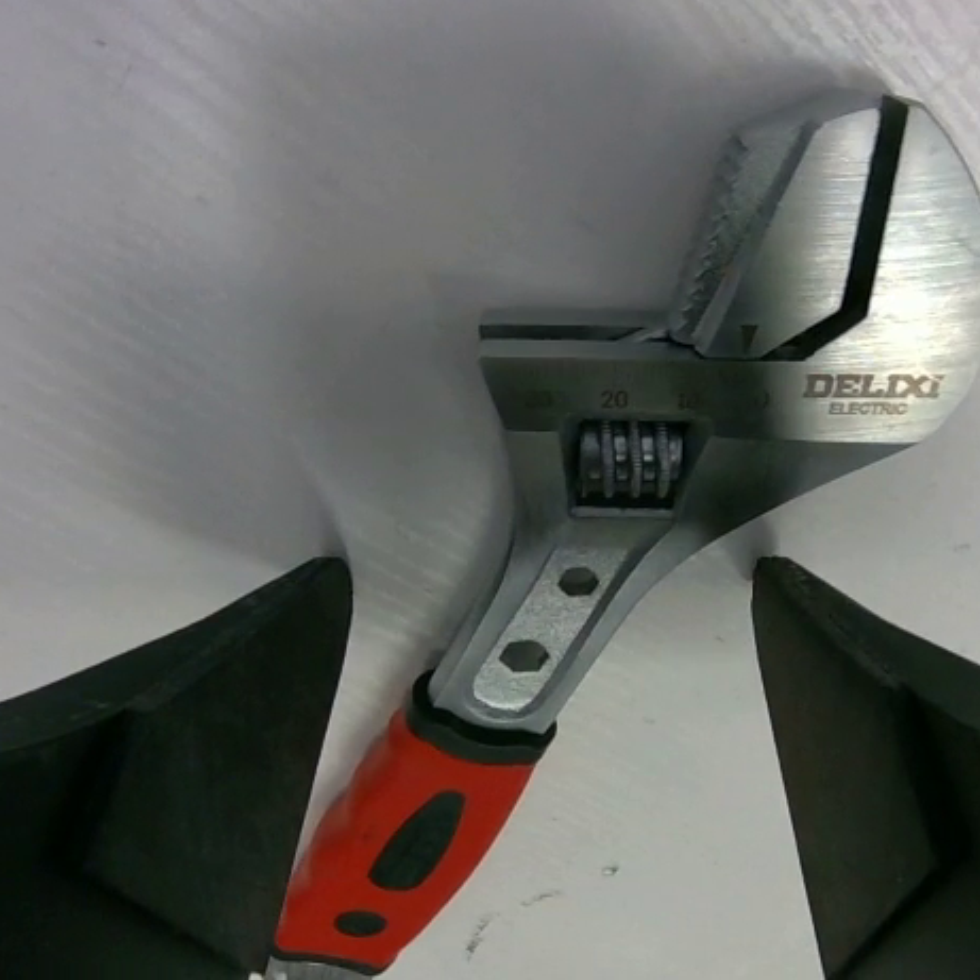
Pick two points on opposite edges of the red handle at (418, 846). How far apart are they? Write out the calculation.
Real size ≈ 3.3 cm
Edge pixels: (344, 794), (466, 879)
Apparent size = √((466 − 344)² + (879 − 794)²) = 149 px
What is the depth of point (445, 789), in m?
0.16
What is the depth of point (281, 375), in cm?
12.6
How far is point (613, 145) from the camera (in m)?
0.11
